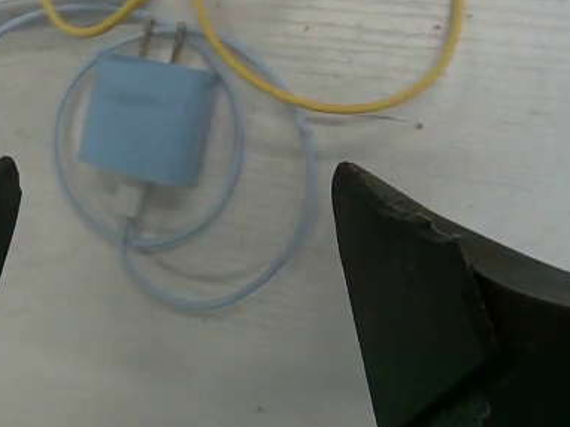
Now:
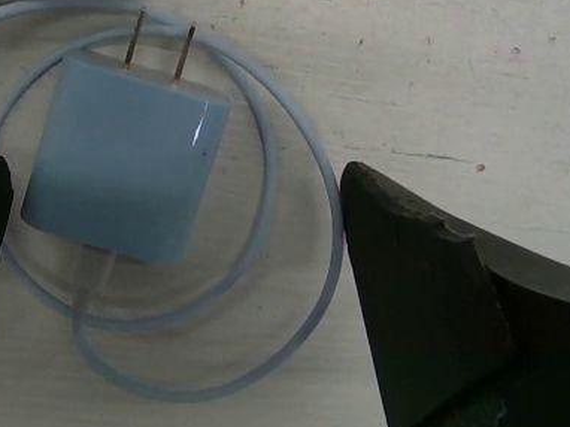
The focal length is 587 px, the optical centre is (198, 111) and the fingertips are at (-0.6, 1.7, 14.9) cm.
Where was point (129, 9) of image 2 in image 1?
[142, 18]
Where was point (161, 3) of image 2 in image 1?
[164, 12]
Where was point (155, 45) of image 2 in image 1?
[161, 41]
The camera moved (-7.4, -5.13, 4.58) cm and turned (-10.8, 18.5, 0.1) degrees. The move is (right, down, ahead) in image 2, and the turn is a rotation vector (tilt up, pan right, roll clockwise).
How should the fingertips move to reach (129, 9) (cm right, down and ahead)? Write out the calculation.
Same point in image 1: (142, 18)
Lens distortion: small
With the camera's turn undone = (142, 18) rotated by (10.8, -18.5, -0.1) degrees = (-72, -116)
Parallax in x = -72 - 129 = -201 px
Pixels from centre = -72 - 198 = -270 px
Depth = (focal length * move right - pixels from centre * move ahead) / parallax = (587 * (-7.4) - (-270) * 4.58) / (-201) = (-4343.8 - (-1236.6)) / (-201) = -3107.2 / (-201) = 15.5 cm
Right of the camera = (x - centre x) * depth / focal length = (129 - 198) * 15.5 / 587 = -1.8 cm
Down from the camera = (y - centre y) * depth / focal length = (9 - 111) * 15.5 / 587 = -2.7 cm
From the fingertips = (right, down, depth) - fingertips = (-1.8, -2.7, 15.5) - (-0.6, 1.7, 14.9) = (-1.2, -4.4, 0.6) cm
Between the fingers? no
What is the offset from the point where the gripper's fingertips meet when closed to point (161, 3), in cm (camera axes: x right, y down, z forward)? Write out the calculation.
Same point in image 1: (164, 12)
Lens distortion: small
With the camera's turn undone = (164, 12) rotated by (10.8, -18.5, -0.1) degrees = (-46, -121)
Parallax in x = -46 - 161 = -207 px
Pixels from centre = -46 - 198 = -244 px
Depth = (focal length * move right - pixels from centre * move ahead) / parallax = (587 * (-7.4) - (-244) * 4.58) / (-207) = (-4343.8 - (-1117.52)) / (-207) = -3226.28 / (-207) = 15.6 cm
Right of the camera = (x - centre x) * depth / focal length = (161 - 198) * 15.6 / 587 = -1.0 cm
Down from the camera = (y - centre y) * depth / focal length = (3 - 111) * 15.6 / 587 = -2.9 cm
From the fingertips = (right, down, depth) - fingertips = (-1.0, -2.9, 15.6) - (-0.6, 1.7, 14.9) = (-0.4, -4.6, 0.7) cm
Between the fingers? no
